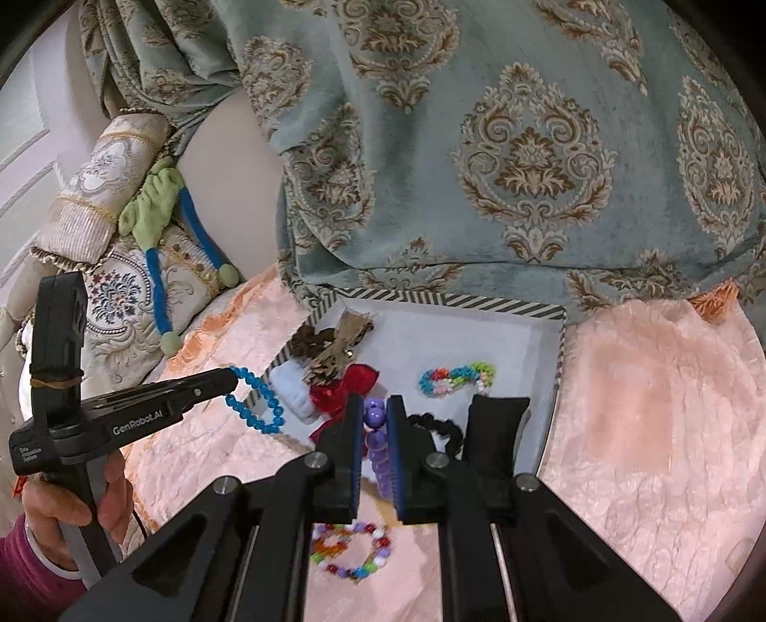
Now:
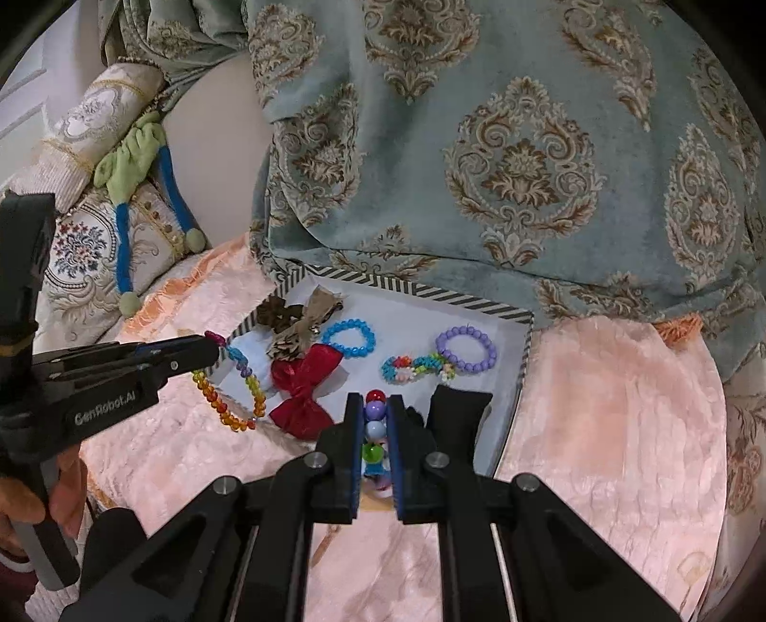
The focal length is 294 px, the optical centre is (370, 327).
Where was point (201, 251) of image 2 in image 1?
[236, 286]
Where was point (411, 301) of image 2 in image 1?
[442, 312]
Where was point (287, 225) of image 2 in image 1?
[313, 251]
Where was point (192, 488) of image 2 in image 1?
hidden
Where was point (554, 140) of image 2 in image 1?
[557, 123]
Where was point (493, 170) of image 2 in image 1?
[503, 166]
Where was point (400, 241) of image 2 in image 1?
[424, 253]
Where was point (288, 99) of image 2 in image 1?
[291, 128]
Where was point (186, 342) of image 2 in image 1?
moved
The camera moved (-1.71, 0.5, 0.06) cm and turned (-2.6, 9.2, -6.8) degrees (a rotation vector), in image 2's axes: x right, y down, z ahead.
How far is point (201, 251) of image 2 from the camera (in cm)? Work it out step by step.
Match in image 1: (236, 286)
Lens distortion: too large to triangulate
Depth: about 76.5 cm
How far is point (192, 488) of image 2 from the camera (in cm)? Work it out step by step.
Match in image 1: hidden, so can't triangulate
Depth: about 23.2 cm
